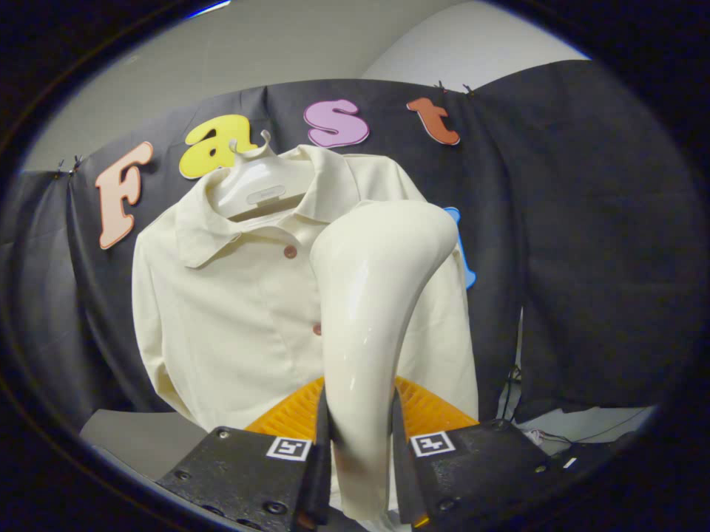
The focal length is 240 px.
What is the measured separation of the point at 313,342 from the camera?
0.772 ft

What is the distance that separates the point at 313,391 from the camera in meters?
0.113

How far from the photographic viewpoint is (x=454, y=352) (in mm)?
265

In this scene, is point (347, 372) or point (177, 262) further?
point (177, 262)

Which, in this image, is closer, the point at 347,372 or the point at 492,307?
the point at 347,372

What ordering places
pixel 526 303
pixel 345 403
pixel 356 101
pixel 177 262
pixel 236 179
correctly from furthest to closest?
pixel 526 303 → pixel 356 101 → pixel 236 179 → pixel 177 262 → pixel 345 403

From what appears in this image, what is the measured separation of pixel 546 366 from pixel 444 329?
978mm

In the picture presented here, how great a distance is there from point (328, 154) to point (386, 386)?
28.6 cm

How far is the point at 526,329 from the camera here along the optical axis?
820mm

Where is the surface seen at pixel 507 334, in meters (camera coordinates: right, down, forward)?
(0.586, 0.295, 0.760)

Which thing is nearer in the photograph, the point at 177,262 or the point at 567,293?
the point at 177,262

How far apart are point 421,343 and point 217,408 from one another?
10.25 inches

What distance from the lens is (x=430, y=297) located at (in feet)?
0.906

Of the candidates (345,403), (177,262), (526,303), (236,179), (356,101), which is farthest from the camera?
(526,303)

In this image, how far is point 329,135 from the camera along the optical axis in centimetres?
61.6

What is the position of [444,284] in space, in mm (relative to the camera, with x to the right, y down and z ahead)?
(109, 25, 279)

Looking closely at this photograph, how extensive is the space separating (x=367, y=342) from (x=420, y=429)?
5.1 cm

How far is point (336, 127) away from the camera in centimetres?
62.3

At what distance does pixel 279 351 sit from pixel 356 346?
6.27 inches

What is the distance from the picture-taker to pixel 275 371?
0.221m

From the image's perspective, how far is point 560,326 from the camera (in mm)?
683

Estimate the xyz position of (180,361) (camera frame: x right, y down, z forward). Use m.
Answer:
(-0.196, 0.119, 0.196)

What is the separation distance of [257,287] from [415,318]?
0.588ft
